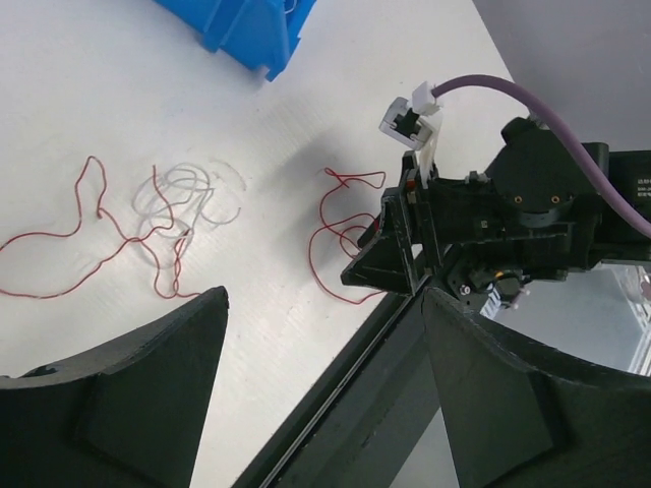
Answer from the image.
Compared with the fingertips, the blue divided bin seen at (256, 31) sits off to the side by 0.06 metres left.
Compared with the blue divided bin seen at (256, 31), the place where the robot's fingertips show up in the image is lower.
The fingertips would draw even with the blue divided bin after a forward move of 0.28 metres.
